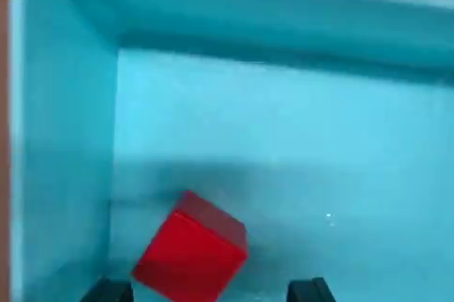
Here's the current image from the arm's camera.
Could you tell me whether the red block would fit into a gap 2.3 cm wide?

No

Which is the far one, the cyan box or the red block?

The cyan box

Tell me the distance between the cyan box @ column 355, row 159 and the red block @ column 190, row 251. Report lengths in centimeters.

12.5 cm

